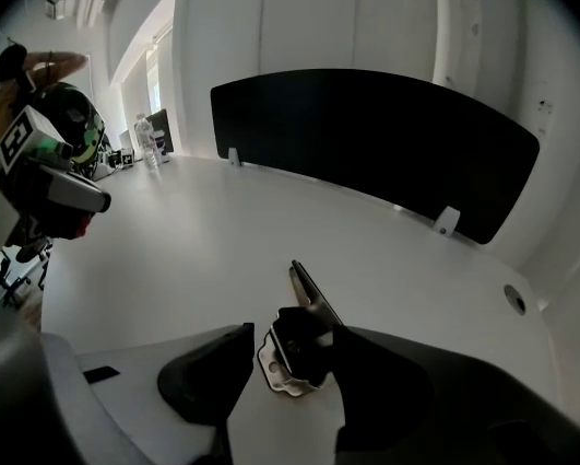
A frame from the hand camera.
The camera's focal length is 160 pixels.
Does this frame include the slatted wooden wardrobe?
No.

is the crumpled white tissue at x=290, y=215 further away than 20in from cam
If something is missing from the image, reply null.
null

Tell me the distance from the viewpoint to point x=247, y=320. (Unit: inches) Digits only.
5.7

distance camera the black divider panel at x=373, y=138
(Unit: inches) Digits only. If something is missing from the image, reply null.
11.2

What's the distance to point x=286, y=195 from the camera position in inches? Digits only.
14.2

